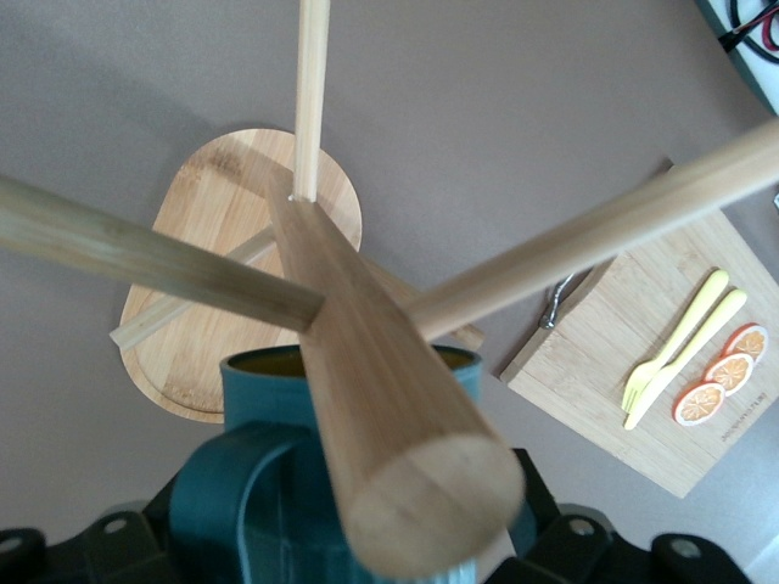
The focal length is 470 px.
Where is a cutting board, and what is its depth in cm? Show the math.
Location: (617, 319)
Endpoints: (587, 439), (756, 258)
Span in the image = sqrt((756 - 587)^2 + (439 - 258)^2) = 248 px
Actual span ≈ 23.8 cm
Depth = focal length * actual span / span in the image = 470 * 23.8 / 248 = 45.1 cm
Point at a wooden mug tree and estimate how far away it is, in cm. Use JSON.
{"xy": [429, 481], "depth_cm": 5.8}
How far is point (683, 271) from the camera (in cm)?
42.6
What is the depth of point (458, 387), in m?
0.07
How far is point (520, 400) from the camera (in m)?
0.45
